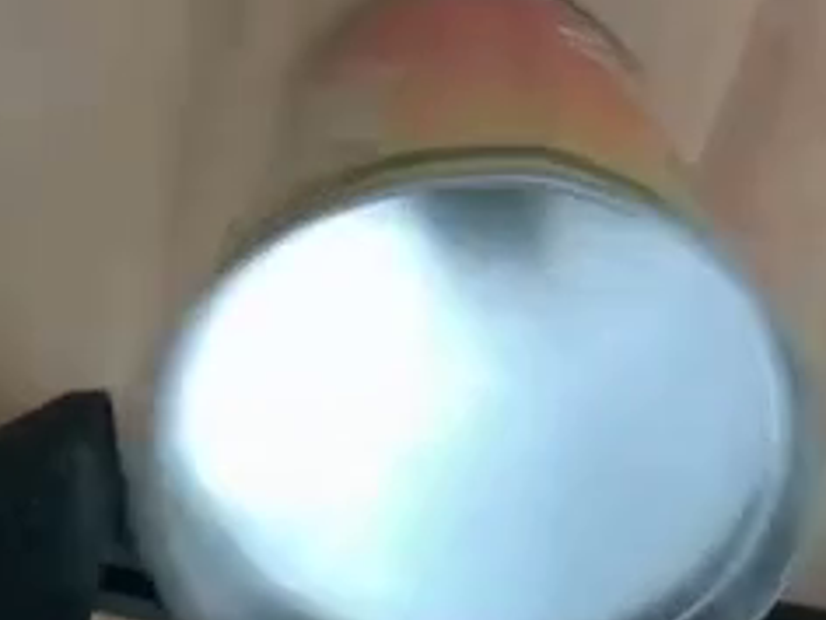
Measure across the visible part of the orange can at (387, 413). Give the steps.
Real span ~ 6.1 cm
Edges: (142, 543), (717, 238)
Span in pixels = sqrt((717 - 142)**2 + (543 - 238)**2) = 651 px
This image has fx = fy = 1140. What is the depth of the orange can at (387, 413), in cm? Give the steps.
Depth = focal length * real span / span in pixels = 1140 * 6.1 / 651 = 10.7 cm
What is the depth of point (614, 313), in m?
0.10
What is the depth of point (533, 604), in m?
0.11
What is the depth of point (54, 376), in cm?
21.8
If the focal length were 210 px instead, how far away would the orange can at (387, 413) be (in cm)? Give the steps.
Depth = focal length * real span / span in pixels = 210 * 6.1 / 651 = 2.0 cm
